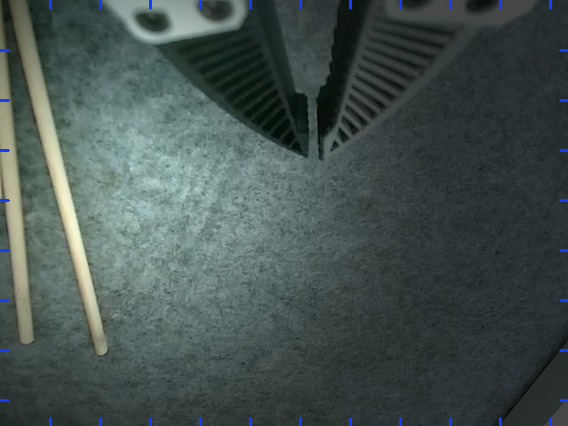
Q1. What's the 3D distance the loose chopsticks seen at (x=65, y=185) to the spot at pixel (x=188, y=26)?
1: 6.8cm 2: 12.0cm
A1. 2

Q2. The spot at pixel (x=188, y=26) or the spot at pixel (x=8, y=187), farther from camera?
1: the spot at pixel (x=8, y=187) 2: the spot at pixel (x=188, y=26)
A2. 1

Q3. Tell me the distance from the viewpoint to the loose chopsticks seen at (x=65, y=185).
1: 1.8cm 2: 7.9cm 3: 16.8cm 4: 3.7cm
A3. 3

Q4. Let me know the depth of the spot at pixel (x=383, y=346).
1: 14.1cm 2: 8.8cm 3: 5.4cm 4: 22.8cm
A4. 4

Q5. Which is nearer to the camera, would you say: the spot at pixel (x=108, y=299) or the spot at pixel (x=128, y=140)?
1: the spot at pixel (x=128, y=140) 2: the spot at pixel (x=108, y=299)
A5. 1

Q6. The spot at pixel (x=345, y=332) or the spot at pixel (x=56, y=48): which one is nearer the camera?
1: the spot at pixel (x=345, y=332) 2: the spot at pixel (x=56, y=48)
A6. 2

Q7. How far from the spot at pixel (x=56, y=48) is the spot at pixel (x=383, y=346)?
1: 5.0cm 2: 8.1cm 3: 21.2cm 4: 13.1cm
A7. 3

